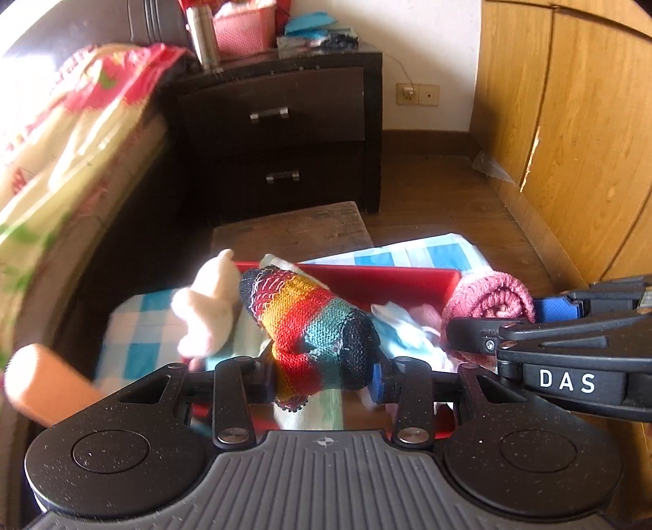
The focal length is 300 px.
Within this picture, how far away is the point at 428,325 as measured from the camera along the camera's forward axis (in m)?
0.288

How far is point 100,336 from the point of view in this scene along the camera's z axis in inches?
14.72

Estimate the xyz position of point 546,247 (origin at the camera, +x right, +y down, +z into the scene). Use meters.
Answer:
(0.613, -0.079, 0.678)

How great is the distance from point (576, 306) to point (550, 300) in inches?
0.71

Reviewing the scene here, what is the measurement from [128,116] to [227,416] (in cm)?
65.9

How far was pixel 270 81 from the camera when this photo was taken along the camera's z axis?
0.574 meters

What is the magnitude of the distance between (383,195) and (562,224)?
56.4cm

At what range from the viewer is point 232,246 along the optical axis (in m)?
0.495

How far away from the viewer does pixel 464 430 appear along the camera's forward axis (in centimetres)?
5.8

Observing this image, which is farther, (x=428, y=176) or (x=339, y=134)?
(x=428, y=176)

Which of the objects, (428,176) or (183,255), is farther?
(428,176)

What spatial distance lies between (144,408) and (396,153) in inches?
48.20

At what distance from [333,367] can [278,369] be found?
0.071ft

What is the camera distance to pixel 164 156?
0.641 metres

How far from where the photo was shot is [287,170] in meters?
0.772

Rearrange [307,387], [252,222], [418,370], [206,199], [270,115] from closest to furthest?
[418,370]
[307,387]
[252,222]
[270,115]
[206,199]

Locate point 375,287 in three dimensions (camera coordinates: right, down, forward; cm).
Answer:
(5.6, 1.3, 34.0)

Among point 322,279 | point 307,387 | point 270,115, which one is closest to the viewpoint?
point 307,387

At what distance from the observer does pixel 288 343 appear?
11.7 cm

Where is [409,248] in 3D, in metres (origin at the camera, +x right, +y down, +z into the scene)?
(0.122, -0.040, 0.430)

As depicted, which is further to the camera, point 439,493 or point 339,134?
point 339,134

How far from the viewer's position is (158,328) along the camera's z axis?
0.375 meters

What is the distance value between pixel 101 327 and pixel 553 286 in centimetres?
101.8
